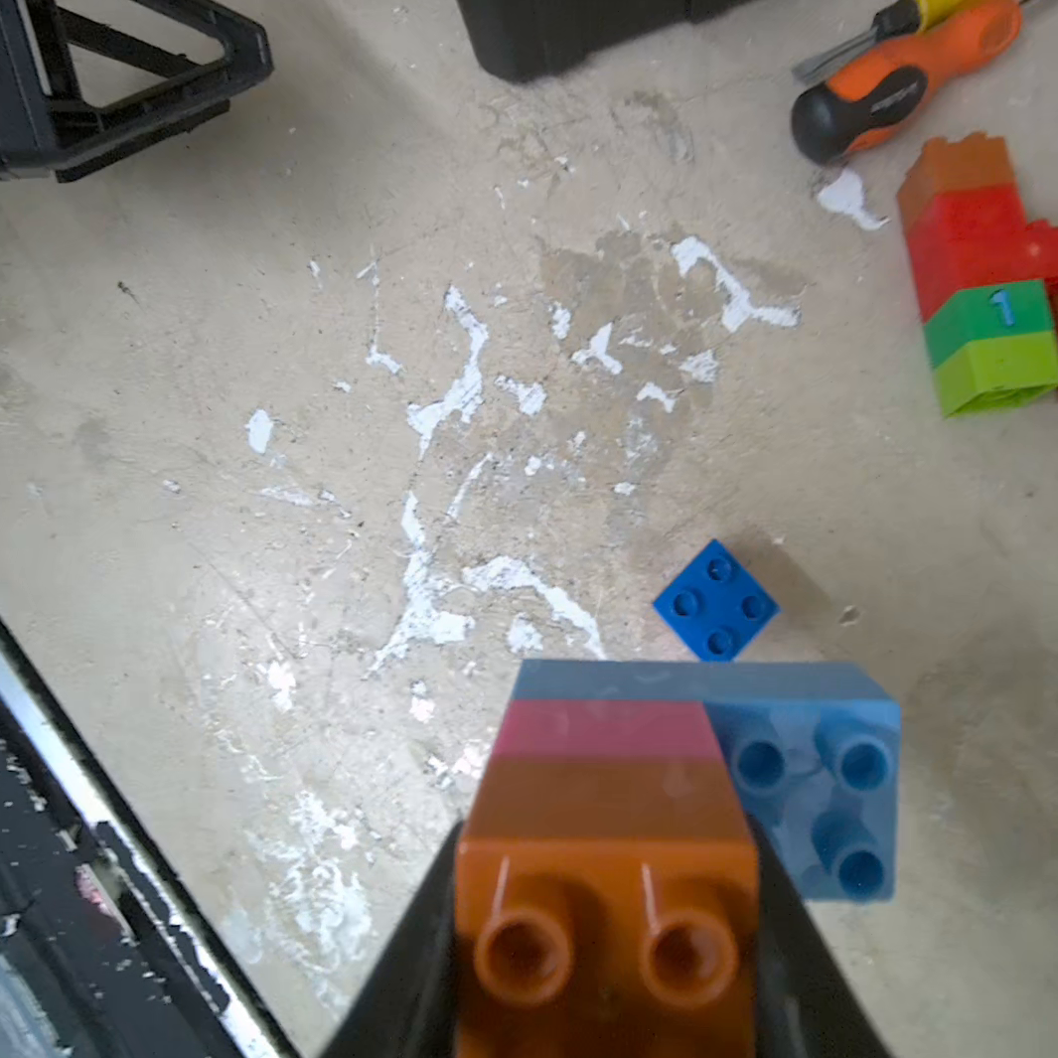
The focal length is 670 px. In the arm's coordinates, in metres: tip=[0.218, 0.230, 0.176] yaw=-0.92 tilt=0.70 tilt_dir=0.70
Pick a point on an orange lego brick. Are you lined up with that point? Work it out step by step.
Orange lego brick: at (605, 901)
Spot straight below the gripper: (597, 857)
Offset right in the picture ≈ 0.001 m
Offset up in the picture ≈ 0.003 m
Picture right, in the arm's axes = (cos(yaw), sin(yaw)) = (cos(-0.92), sin(-0.92)) = (0.606, -0.796)
Picture up, in the arm's axes = (-sin(yaw), cos(yaw)) = (0.796, 0.606)
Move = offset right × picture right + offset up × picture up = 0.001 × (0.606, -0.796) + 0.003 × (0.796, 0.606) = (0.003, 0.001) m
Goal = tip + move = (0.218, 0.230) + (0.003, 0.001) = (0.221, 0.231) m
Distance to move = √(0.003² + 0.001²) = 0.003 m
Lined up (within 0.02 m)? 0.003 < 0.02, so yes
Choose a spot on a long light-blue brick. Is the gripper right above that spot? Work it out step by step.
Long light-blue brick: at (810, 778)
Spot straight below the gripper: (597, 857)
Offset right in the picture ≈ 0.034 m
Offset up in the picture ≈ 0.008 m
Picture right, in the arm's axes = (cos(yaw), sin(yaw)) = (cos(-0.92), sin(-0.92)) = (0.606, -0.796)
Picture up, in the arm's axes = (-sin(yaw), cos(yaw)) = (0.796, 0.606)
Move = offset right × picture right + offset up × picture up = 0.034 × (0.606, -0.796) + 0.008 × (0.796, 0.606) = (0.027, -0.022) m
Goal = tip + move = (0.218, 0.230) + (0.027, -0.022) = (0.245, 0.208) m
Distance to move = √(0.027² + (-0.022)²) = 0.035 m
Lined up (within 0.02 m)? 0.035 ≥ 0.02, so no
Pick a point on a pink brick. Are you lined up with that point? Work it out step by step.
Pink brick: at (605, 732)
Spot straight below the gripper: (597, 857)
Offset right in the picture ≈ 0.001 m
Offset up in the picture ≈ 0.016 m
Picture right, in the arm's axes = (cos(yaw), sin(yaw)) = (cos(-0.92), sin(-0.92)) = (0.606, -0.796)
Picture up, in the arm's axes = (-sin(yaw), cos(yaw)) = (0.796, 0.606)
Move = offset right × picture right + offset up × picture up = 0.001 × (0.606, -0.796) + 0.016 × (0.796, 0.606) = (0.013, 0.009) m
Goal = tip + move = (0.218, 0.230) + (0.013, 0.009) = (0.231, 0.239) m
Distance to move = √(0.013² + 0.009²) = 0.016 m
Lined up (within 0.02 m)? 0.016 < 0.02, so yes
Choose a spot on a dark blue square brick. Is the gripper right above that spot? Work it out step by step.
Dark blue square brick: at (717, 602)
Spot straight below the gripper: (597, 857)
Offset right in the picture ≈ 0.035 m
Offset up in the picture ≈ 0.041 m
Picture right, in the arm's axes = (cos(yaw), sin(yaw)) = (cos(-0.92), sin(-0.92)) = (0.606, -0.796)
Picture up, in the arm's axes = (-sin(yaw), cos(yaw)) = (0.796, 0.606)
Move = offset right × picture right + offset up × picture up = 0.035 × (0.606, -0.796) + 0.041 × (0.796, 0.606) = (0.054, -0.003) m
Goal = tip + move = (0.218, 0.230) + (0.054, -0.003) = (0.272, 0.227) m
Distance to move = √(0.054² + (-0.003)²) = 0.054 m
Lined up (within 0.02 m)? 0.054 ≥ 0.02, so no
